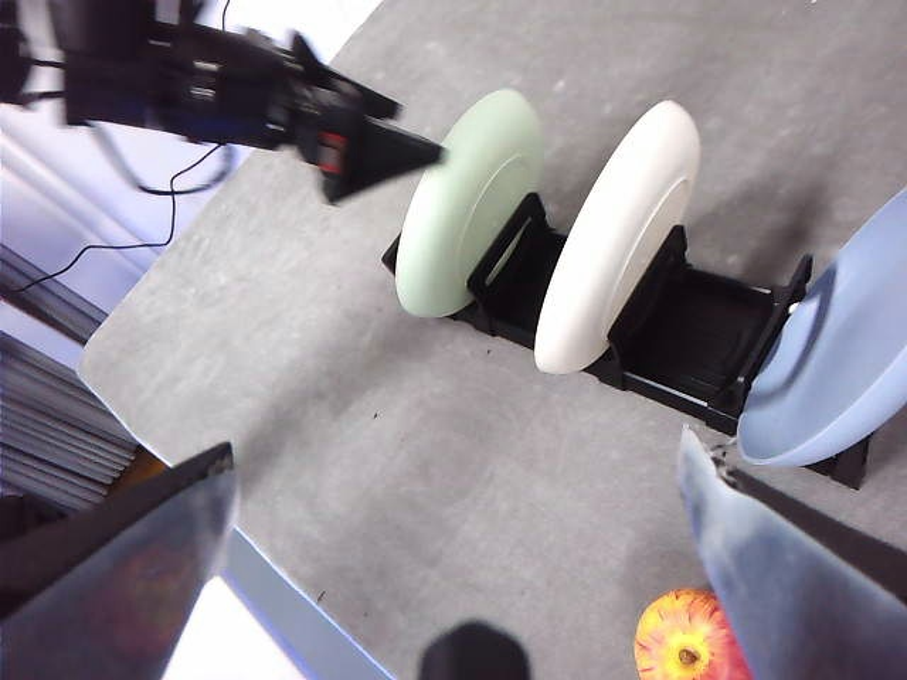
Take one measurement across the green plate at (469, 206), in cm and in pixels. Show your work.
Actual span ≈ 18.5 cm
Edges: (405, 310), (526, 102)
Apparent span = √((526 - 405)² + (310 - 102)²) = 241 px
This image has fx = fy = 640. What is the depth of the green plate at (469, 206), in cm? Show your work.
Distance = focal length × actual span / apparent span = 640 × 18.5 / 241 = 49.1 cm
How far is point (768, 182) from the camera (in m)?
0.551
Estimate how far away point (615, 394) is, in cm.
50.5
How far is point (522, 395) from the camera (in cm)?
53.9
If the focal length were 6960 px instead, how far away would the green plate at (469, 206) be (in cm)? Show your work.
Distance = focal length × actual span / apparent span = 6960 × 18.5 / 241 = 534.3 cm
